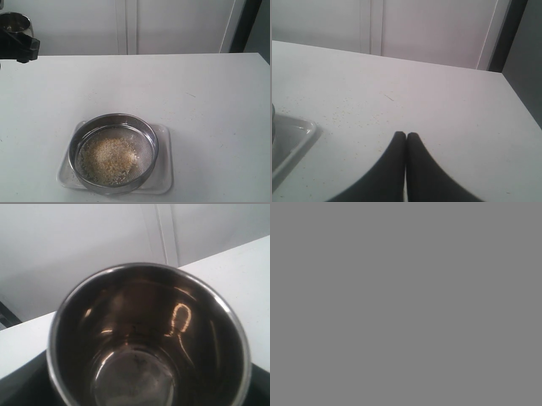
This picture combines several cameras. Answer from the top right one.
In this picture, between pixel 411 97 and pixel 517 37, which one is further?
pixel 517 37

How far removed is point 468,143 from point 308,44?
0.77 m

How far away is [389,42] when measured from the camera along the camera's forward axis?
2.733ft

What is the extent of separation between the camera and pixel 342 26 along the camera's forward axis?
817 mm

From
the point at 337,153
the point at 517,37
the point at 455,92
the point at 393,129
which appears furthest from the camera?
the point at 517,37

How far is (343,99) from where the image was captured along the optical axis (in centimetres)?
47.7

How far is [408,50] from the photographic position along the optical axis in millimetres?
846

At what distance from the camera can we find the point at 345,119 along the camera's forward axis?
41.5 centimetres

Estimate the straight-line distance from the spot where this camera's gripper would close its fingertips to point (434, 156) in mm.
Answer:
248

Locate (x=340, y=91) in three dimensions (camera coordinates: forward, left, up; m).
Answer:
(0.504, 0.161, 0.000)

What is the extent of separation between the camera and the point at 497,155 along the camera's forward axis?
14.47 inches

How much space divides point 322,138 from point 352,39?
1.841 feet

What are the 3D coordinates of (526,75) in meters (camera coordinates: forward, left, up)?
(0.573, -0.327, 0.044)

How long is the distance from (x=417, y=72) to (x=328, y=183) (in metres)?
0.42

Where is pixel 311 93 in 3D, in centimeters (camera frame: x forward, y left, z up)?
(48.5, 22.0, -0.5)

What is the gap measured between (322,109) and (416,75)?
282 mm

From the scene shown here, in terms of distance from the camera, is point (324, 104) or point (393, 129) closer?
point (393, 129)

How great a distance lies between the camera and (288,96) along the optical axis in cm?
46.6

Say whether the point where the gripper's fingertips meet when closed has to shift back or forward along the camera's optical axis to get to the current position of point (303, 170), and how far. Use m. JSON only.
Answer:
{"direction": "forward", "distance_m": 0.187}

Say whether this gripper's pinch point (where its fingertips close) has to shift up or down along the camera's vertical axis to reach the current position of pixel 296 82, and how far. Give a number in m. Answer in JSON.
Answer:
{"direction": "up", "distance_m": 0.053}

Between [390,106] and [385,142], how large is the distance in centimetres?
11.3

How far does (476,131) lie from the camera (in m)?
0.42

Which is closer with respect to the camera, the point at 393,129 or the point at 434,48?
the point at 393,129

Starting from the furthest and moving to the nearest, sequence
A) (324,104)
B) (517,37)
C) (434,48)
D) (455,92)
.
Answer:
(434,48) → (517,37) → (455,92) → (324,104)

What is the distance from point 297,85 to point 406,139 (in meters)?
0.48

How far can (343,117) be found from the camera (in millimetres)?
421

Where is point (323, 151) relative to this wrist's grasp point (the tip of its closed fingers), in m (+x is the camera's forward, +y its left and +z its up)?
(0.221, 0.135, -0.066)
